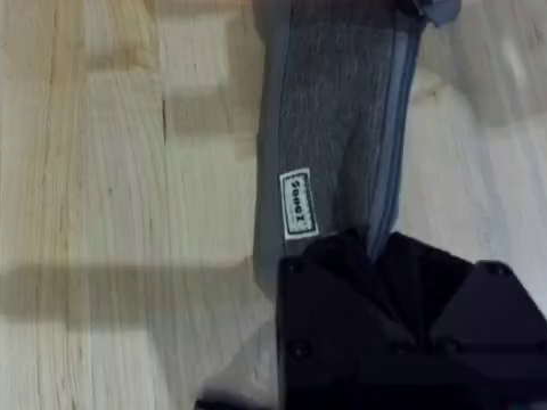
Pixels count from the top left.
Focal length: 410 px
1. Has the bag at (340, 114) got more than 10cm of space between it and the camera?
Yes
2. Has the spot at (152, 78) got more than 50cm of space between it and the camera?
No
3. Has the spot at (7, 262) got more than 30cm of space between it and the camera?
No
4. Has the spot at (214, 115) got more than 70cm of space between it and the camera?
No
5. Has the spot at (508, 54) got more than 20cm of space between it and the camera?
Yes
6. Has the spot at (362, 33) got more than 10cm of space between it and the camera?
Yes
